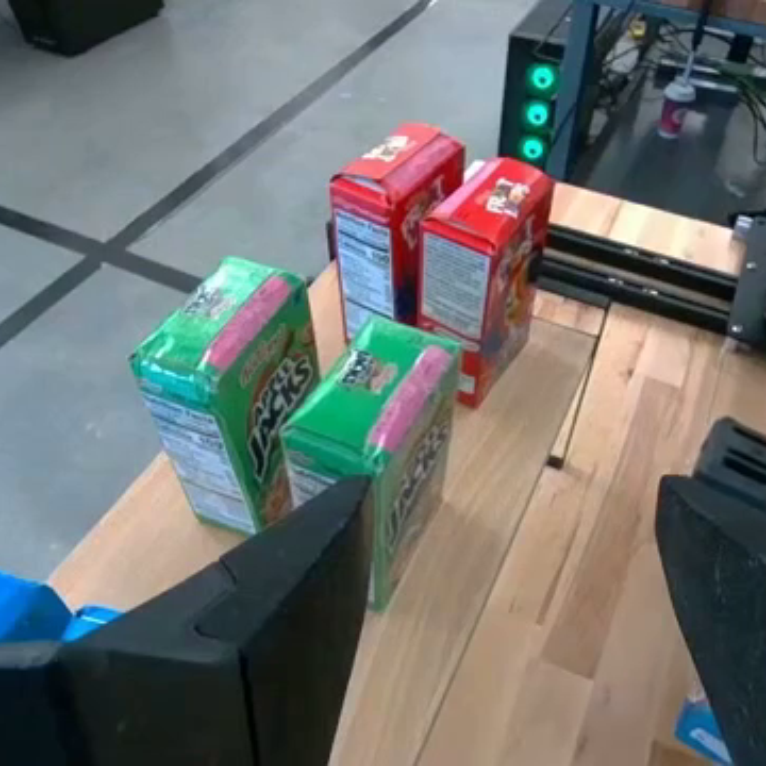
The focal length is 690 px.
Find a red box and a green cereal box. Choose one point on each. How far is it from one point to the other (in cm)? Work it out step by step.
Red box: pixel (403, 177), depth ≈ 35.4 cm
Green cereal box: pixel (224, 364), depth ≈ 26.7 cm
Offset in the image plane ≈ 11.7 cm
Depth offset = 35.4 − 26.7 = 8.7 cm
Total distance = √(offset in the image plane² + depth offset²) = √(11.7² + 8.7²) = 14.6 cm
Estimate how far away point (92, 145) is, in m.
2.45
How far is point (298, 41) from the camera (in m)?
3.13
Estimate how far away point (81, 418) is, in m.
1.63
